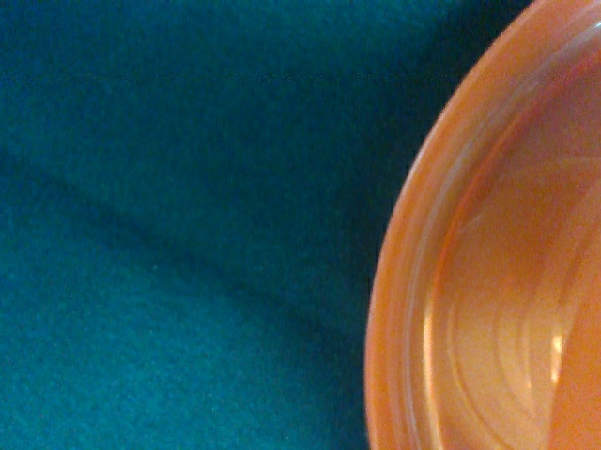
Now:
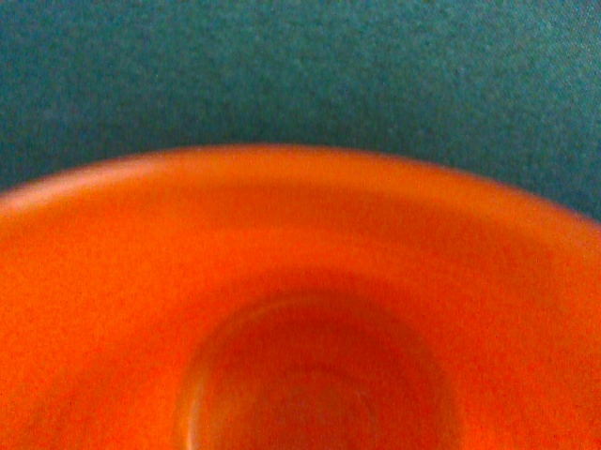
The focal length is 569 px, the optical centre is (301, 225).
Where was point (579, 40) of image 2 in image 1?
out of view
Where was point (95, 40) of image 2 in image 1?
out of view
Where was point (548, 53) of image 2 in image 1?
out of view
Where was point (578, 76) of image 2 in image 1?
out of view
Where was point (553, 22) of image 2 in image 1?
out of view
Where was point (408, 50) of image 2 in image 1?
out of view
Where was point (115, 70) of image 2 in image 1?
out of view
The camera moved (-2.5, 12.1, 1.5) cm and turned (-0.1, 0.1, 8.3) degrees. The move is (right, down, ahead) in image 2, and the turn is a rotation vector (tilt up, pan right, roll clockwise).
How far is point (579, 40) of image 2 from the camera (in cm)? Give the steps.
Match in image 1: out of view, so can't triangulate
Estimated depth ≈ 11.2 cm
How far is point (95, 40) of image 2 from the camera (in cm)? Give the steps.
Match in image 1: out of view, so can't triangulate
Estimated depth ≈ 11.5 cm
